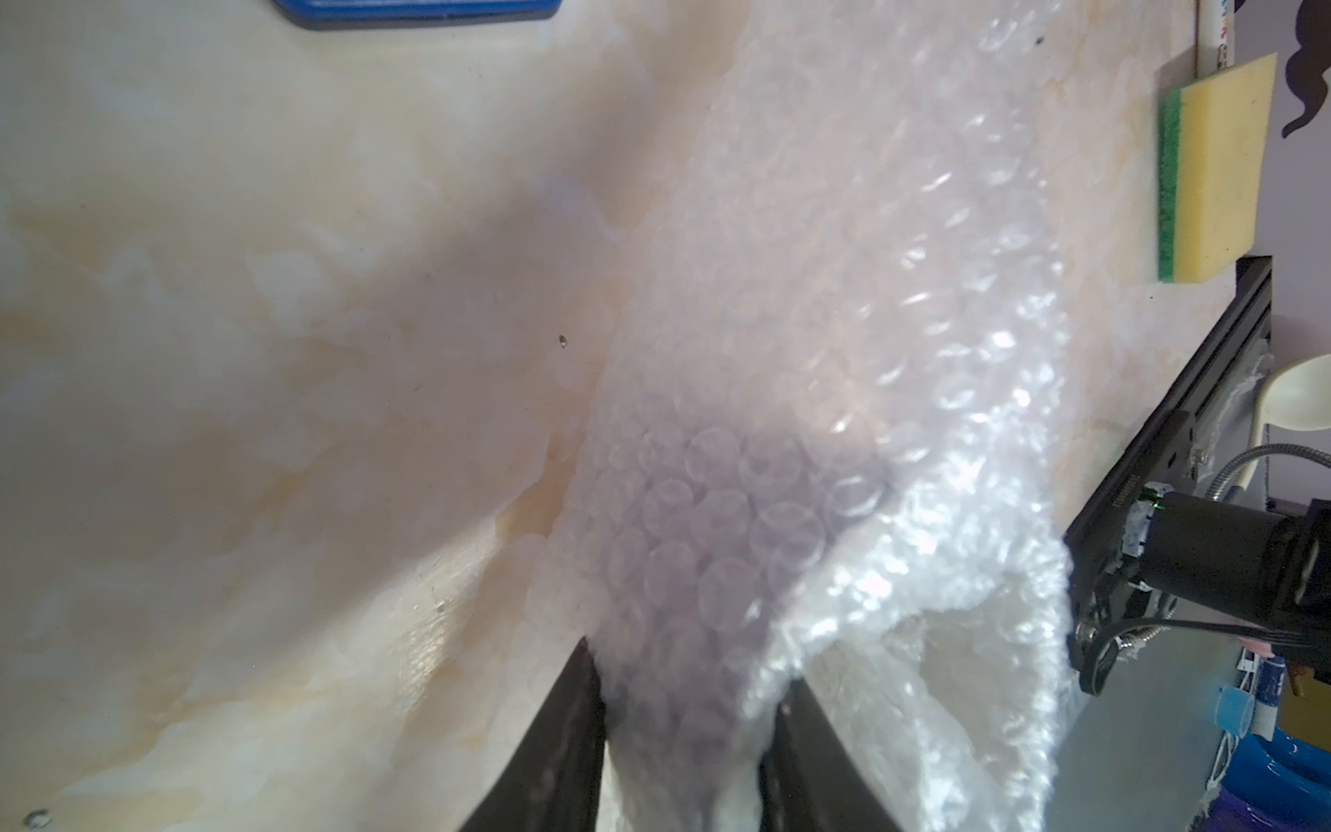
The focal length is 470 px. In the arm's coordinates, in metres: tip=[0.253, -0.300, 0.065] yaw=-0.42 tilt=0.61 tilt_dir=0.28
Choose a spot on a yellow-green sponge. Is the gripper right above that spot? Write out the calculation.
Yellow-green sponge: at (1210, 166)
Spot straight below the gripper: (589, 568)
Offset right in the picture: about 0.393 m
Offset up in the picture: about 0.168 m
Picture right, in the arm's axes = (cos(yaw), sin(yaw)) = (cos(-0.42), sin(-0.42)) = (0.913, -0.408)
Picture up, in the arm's axes = (-sin(yaw), cos(yaw)) = (0.408, 0.913)
Move = offset right * picture right + offset up * picture up = 0.393 * (0.913, -0.408) + 0.168 * (0.408, 0.913) = (0.427, -0.007) m
New position = tip + move = (0.253, -0.300) + (0.427, -0.007) = (0.680, -0.307) m
Distance to move = sqrt(0.427^2 + (-0.007)^2) = 0.427 m
Lined up (within 0.02 m)? 0.427 >= 0.02, so no
